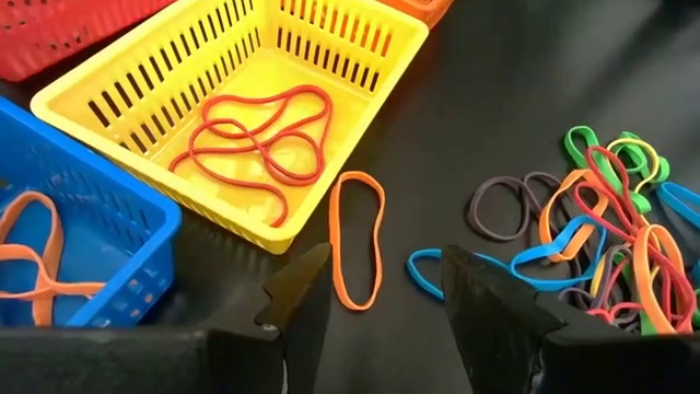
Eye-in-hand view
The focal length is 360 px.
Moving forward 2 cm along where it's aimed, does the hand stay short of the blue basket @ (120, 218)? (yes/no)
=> yes
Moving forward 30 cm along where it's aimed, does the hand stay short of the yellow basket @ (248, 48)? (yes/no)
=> no
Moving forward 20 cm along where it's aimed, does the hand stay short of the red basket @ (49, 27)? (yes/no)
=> no
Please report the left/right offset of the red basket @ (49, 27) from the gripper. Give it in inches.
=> 6.9 in to the left
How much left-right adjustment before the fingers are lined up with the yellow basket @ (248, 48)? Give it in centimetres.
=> 7.8 cm to the left
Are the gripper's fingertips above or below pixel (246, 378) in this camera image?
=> above
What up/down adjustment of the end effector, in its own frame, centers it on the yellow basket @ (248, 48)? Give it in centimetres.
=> 7.0 cm up
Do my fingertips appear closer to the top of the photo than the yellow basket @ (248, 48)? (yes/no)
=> no
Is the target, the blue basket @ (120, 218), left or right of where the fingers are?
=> left
